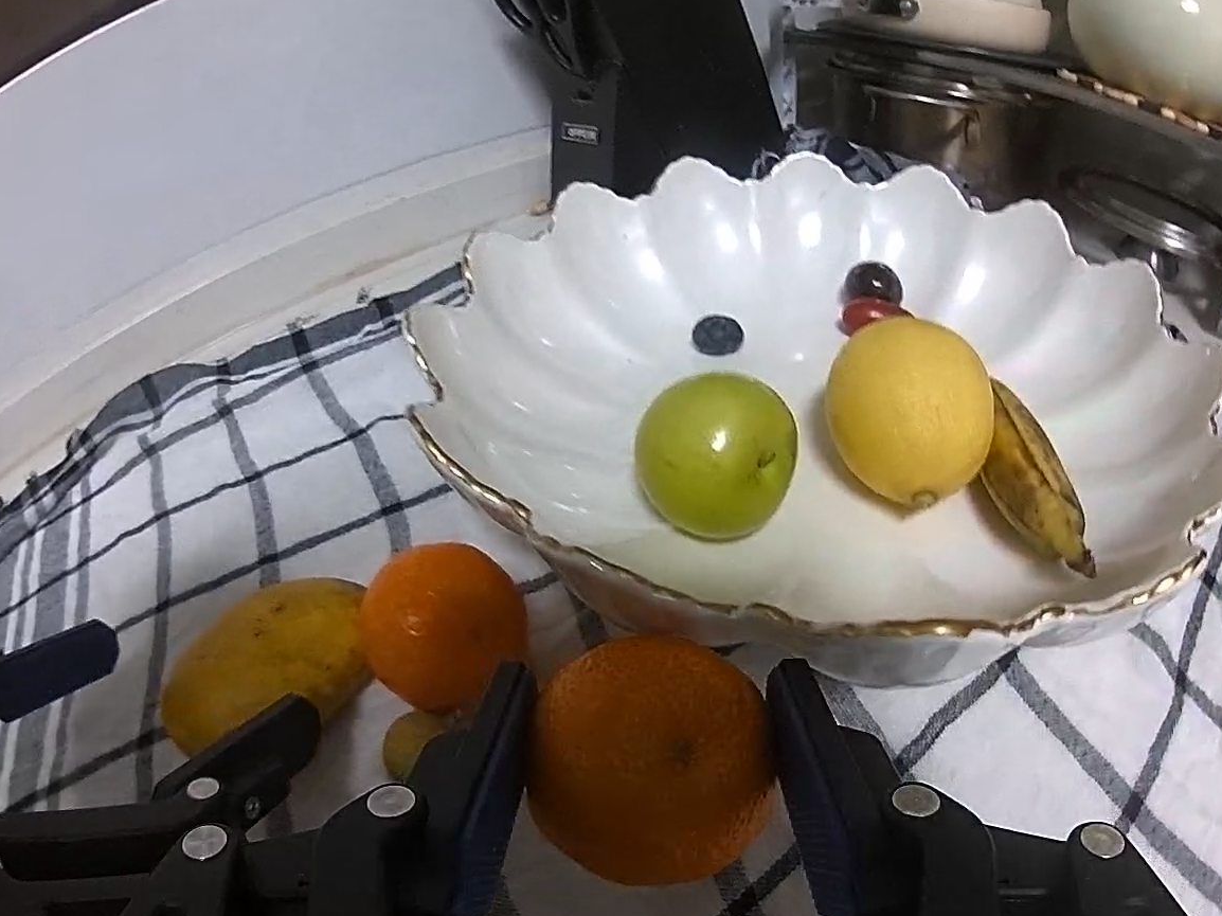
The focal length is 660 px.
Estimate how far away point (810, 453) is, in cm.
23.1
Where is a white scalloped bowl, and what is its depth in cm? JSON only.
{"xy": [573, 328], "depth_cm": 26.4}
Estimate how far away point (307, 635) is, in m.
0.16
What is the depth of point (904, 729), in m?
0.16
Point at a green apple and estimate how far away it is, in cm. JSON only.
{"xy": [720, 438], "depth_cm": 17.5}
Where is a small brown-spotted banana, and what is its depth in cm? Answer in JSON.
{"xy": [1025, 481], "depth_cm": 17.0}
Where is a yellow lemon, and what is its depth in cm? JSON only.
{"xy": [908, 400], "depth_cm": 17.6}
